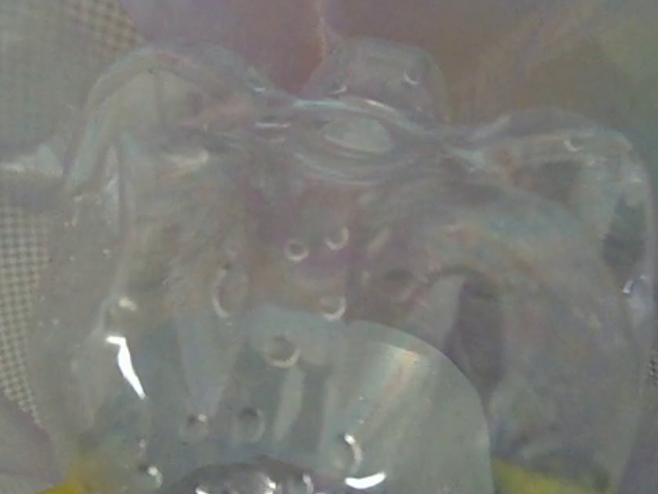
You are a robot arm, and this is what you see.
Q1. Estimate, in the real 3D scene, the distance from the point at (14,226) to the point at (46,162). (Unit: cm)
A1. 1.8 cm

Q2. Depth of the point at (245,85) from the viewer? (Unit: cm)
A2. 13.9 cm

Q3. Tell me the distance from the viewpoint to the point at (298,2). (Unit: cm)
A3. 12.8 cm

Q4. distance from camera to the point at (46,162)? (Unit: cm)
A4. 14.1 cm

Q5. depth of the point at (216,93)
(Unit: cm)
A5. 13.9 cm

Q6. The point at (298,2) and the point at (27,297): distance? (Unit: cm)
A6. 9.7 cm

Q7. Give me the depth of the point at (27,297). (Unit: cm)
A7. 15.0 cm

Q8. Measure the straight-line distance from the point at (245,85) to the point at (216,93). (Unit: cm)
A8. 0.7 cm

